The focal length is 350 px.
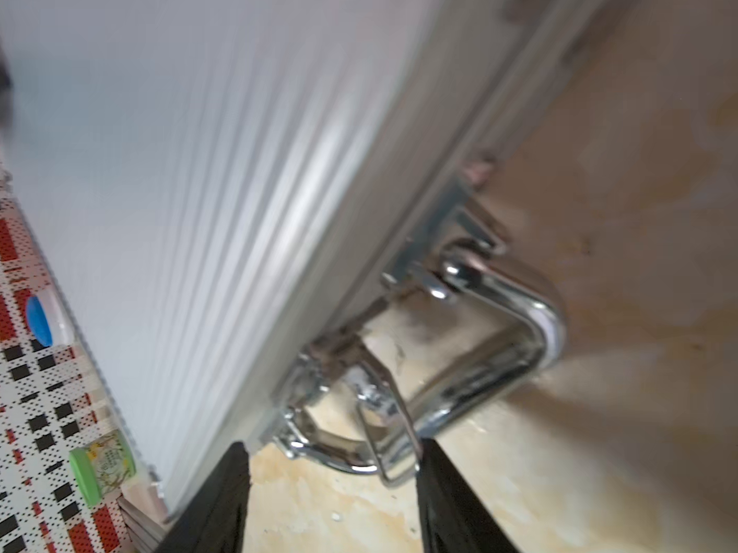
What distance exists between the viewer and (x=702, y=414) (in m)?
0.086

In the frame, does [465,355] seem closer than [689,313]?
No

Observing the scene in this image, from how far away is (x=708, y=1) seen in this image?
0.069m

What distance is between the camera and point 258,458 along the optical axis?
20.5 centimetres

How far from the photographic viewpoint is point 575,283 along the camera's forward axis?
0.302 feet

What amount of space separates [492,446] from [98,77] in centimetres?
14.3

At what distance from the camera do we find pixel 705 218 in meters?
0.077

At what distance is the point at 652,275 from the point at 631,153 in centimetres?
2.4

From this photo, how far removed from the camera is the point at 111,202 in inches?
3.53

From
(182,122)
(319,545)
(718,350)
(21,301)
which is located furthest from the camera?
(21,301)

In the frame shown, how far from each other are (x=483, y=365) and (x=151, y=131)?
0.336ft

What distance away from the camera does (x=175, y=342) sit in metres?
0.092

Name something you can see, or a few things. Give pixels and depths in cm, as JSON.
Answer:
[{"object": "loose latch", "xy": [388, 435], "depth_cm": 12.5}]

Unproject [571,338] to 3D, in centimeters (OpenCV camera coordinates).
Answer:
(4.9, 1.4, 9.6)

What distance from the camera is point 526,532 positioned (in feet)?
0.378

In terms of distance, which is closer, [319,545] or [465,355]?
[465,355]

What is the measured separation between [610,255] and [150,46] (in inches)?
4.10

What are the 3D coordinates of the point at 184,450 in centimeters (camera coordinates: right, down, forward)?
(-6.0, 5.2, 10.6)
